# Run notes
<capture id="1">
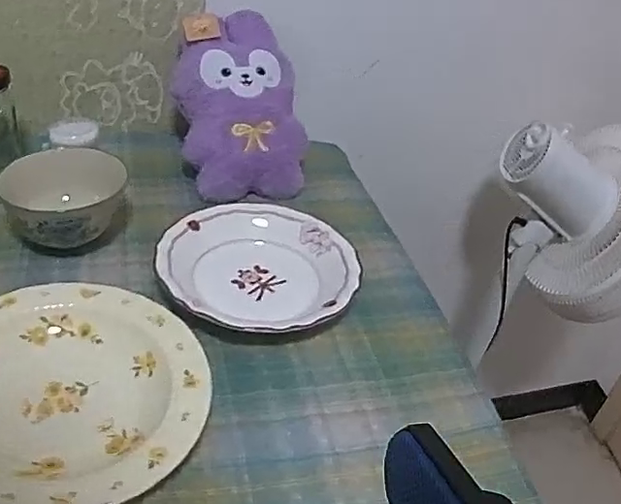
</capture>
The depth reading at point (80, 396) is 38.6cm.
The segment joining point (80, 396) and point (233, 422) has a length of 10.9cm.
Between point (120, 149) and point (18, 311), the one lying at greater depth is point (120, 149).
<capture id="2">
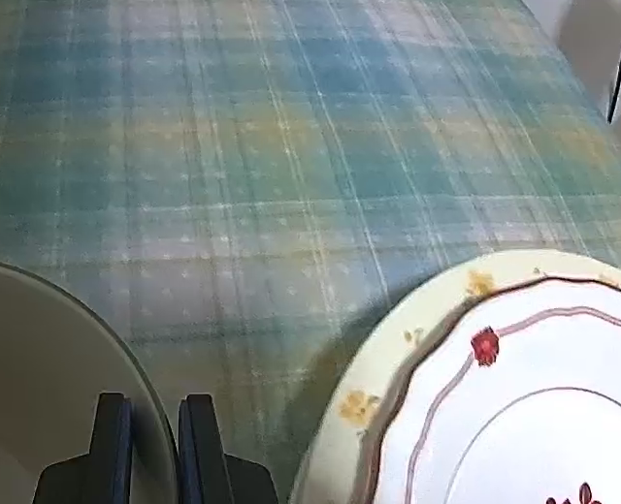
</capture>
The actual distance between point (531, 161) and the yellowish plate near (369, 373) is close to 19.5cm.
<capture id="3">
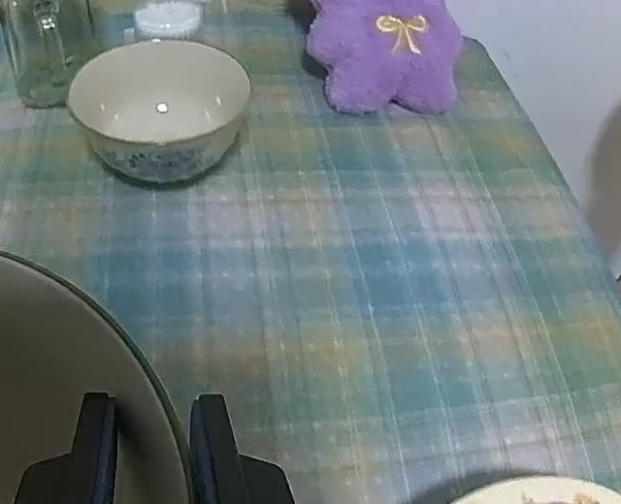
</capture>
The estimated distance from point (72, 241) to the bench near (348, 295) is 18.3cm.
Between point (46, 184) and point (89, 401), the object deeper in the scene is point (46, 184).
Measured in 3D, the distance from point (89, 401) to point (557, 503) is 24.3cm.
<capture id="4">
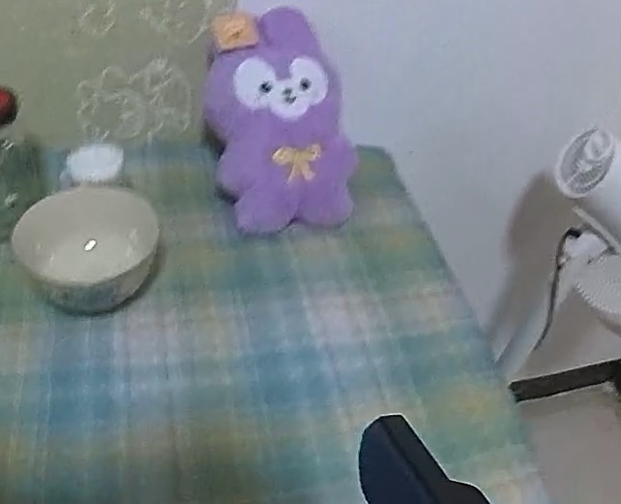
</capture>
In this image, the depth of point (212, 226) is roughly 57.9cm.
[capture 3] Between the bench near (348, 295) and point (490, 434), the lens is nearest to point (490, 434).
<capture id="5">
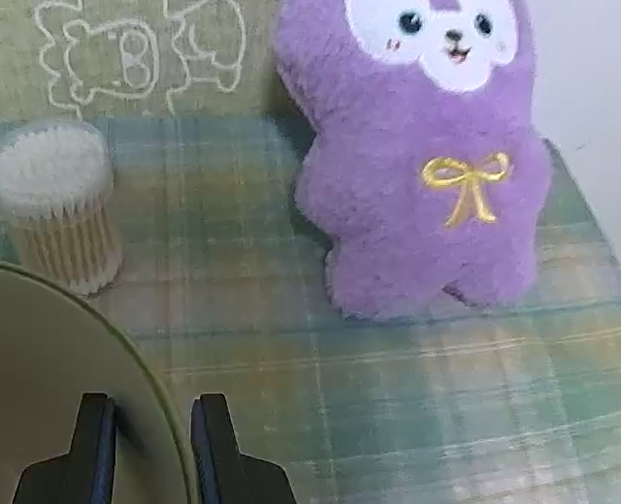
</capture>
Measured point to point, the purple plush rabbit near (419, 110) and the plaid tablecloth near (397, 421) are 13.5cm apart.
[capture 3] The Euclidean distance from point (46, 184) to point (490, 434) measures 34.3cm.
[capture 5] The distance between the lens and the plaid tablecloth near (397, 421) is 26.1cm.
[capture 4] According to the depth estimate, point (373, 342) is 49.5cm from the camera.
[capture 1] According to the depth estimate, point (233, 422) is 40.2cm from the camera.
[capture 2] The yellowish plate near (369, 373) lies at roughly 17.5cm from the camera.
